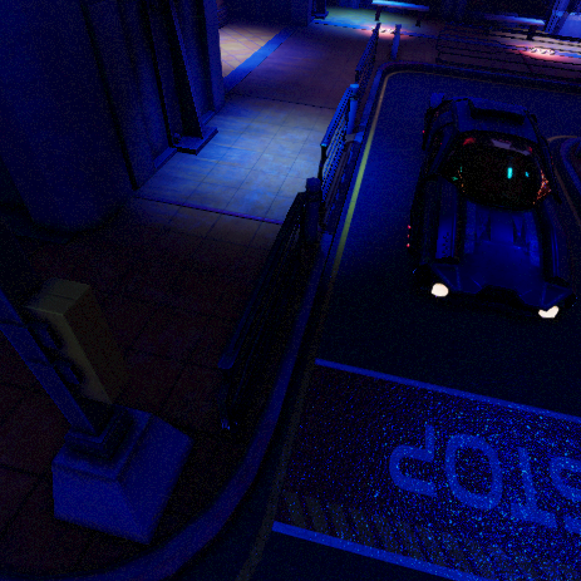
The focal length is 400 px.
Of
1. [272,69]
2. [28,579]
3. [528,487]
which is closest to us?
[28,579]

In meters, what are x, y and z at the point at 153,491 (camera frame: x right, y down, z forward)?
(-1.11, 1.63, 3.60)

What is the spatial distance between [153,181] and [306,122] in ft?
13.1

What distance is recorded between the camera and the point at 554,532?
3791 mm

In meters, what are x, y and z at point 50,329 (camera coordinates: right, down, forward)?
(-1.21, 0.18, 2.19)

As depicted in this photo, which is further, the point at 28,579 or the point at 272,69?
the point at 272,69

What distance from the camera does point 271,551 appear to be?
3.74 m

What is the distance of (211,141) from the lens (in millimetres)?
8414

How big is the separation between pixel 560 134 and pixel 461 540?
10.3m

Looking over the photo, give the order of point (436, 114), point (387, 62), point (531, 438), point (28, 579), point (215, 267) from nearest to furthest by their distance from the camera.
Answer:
point (28, 579), point (531, 438), point (215, 267), point (436, 114), point (387, 62)

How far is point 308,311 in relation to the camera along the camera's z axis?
17.4ft

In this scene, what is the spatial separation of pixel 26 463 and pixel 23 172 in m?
3.69

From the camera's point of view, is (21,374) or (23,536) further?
(21,374)

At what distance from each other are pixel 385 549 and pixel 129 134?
6.54 metres

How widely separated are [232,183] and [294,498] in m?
5.25

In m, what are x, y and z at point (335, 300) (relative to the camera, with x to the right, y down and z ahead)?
(0.66, 0.12, 5.69)

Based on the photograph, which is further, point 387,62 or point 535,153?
point 387,62

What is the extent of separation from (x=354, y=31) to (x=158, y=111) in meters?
11.7

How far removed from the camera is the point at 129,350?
4872 mm

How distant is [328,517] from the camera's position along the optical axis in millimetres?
3901

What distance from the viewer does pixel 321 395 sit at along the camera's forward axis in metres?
4.71

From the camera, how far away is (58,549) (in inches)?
142

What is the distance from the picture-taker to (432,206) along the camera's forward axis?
540 centimetres
